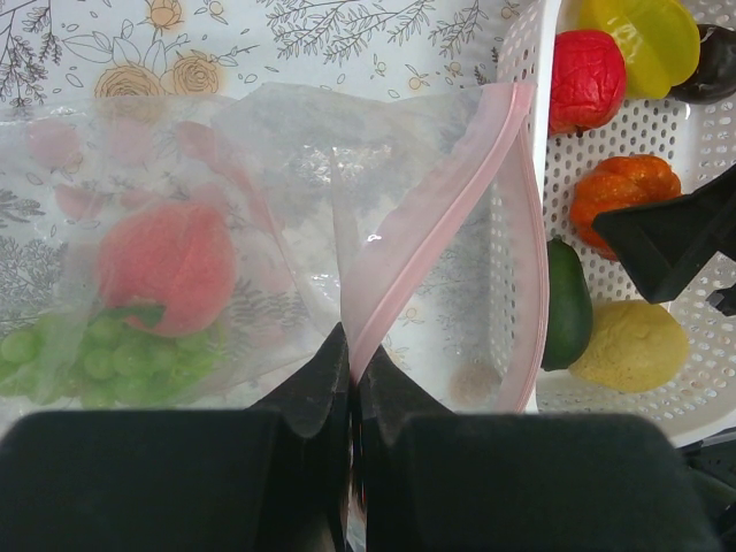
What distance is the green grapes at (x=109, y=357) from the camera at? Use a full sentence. The range from the camera to the green grapes at (x=109, y=357) is 0.279m.
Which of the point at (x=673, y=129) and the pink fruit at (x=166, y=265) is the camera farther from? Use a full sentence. Measured from the camera, the farther of the point at (x=673, y=129) and the pink fruit at (x=166, y=265) is the point at (x=673, y=129).
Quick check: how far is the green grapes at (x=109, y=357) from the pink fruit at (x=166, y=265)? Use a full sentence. The distance of the green grapes at (x=109, y=357) from the pink fruit at (x=166, y=265) is about 0.068m.
